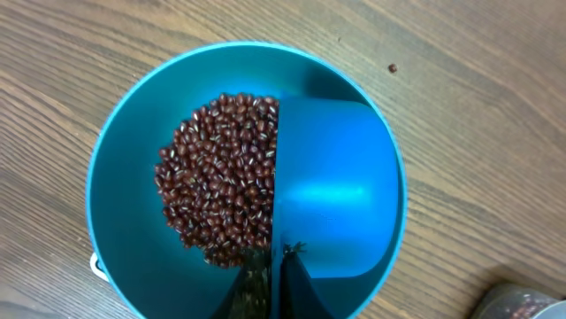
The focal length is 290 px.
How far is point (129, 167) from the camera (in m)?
0.168
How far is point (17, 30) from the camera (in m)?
0.235
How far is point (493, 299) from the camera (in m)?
0.248
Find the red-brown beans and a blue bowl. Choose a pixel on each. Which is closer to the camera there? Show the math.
Red-brown beans: at (221, 191), depth ≈ 18.8 cm
Blue bowl: at (119, 133), depth ≈ 15.1 cm
Compare the depths: 15.1 < 18.8
Closer: blue bowl
